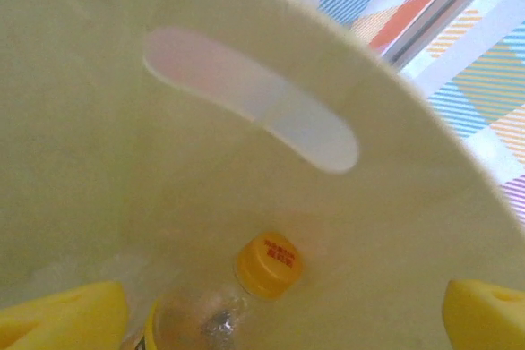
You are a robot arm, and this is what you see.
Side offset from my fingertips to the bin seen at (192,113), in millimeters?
I'd say 36 millimeters left.

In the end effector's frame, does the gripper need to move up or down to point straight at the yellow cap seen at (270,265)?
You'd move down.

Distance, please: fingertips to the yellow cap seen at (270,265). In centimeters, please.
The gap is 7.9 centimeters.

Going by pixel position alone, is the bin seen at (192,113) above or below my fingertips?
The bin seen at (192,113) appears above the fingertips in the picture.

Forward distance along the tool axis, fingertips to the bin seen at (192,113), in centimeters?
6.5 centimeters from the fingertips.

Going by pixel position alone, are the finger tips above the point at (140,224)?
No.

